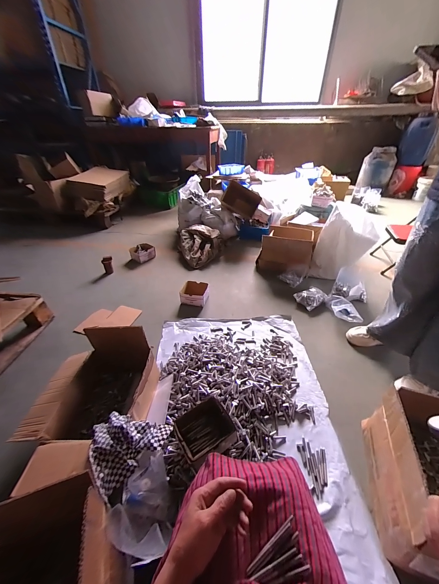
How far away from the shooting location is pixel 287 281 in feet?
5.586

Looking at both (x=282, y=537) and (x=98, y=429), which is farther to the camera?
(x=98, y=429)

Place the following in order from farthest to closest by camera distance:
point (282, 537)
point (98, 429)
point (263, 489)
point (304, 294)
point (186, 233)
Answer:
point (186, 233) → point (304, 294) → point (98, 429) → point (263, 489) → point (282, 537)

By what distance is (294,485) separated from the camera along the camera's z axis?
421 millimetres

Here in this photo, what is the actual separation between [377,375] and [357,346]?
0.171 m

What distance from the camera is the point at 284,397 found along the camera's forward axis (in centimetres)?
92.1

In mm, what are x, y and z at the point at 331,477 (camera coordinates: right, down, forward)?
(350, 578, 720)

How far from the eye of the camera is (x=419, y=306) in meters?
0.876

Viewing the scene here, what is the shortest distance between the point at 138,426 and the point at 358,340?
1074mm

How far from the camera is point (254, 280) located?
1696 millimetres

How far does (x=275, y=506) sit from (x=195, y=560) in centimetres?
15.1

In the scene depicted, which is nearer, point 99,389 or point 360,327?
point 99,389

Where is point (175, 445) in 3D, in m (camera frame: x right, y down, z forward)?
(-0.145, 0.504, 0.757)

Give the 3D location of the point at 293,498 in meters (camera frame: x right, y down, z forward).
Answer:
(0.130, 0.361, 0.403)

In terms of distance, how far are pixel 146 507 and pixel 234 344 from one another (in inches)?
26.94

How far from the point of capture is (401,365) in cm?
101.0

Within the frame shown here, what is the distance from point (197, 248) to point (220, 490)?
173.0 centimetres

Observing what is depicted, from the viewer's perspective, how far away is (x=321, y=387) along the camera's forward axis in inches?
38.69

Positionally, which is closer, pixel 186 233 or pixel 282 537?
pixel 282 537

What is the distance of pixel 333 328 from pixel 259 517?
1075mm

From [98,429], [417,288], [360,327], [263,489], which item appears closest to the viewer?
[263,489]

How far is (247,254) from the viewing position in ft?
7.025

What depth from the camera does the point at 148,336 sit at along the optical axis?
1.461 metres
